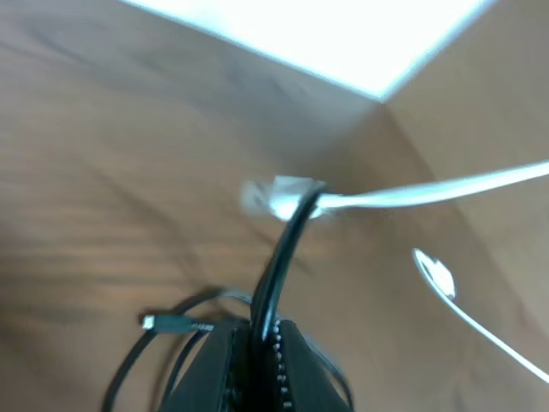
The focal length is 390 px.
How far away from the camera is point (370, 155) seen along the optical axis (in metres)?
0.690

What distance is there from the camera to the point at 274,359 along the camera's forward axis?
3.23 inches

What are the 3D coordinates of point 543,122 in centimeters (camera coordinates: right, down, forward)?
(51.3, -15.9, 76.1)

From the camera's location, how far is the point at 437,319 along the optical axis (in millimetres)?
505

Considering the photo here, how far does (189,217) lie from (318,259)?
15.2 cm

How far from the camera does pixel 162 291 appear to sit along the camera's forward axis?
256 mm

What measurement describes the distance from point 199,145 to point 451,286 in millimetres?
444

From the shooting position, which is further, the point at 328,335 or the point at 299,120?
the point at 299,120

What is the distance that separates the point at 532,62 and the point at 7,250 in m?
0.906

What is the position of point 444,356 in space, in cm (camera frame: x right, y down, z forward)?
(19.9, 17.6, 46.4)

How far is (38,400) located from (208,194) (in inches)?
7.95

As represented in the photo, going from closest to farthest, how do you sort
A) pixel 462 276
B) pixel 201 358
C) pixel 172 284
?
pixel 201 358 → pixel 172 284 → pixel 462 276

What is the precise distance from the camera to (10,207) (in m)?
0.219

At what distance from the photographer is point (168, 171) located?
1.066 ft

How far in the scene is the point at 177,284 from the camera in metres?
0.268

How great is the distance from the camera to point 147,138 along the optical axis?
0.332 m

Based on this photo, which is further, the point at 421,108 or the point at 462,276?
the point at 421,108

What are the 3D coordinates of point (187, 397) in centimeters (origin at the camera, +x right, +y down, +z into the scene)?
(-1.4, 3.0, 6.1)

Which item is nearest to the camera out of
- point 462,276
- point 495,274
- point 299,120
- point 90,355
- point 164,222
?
point 90,355

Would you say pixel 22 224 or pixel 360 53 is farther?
pixel 360 53

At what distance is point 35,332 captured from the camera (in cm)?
19.3

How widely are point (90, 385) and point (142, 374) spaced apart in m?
0.030

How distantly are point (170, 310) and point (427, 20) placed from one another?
0.758m
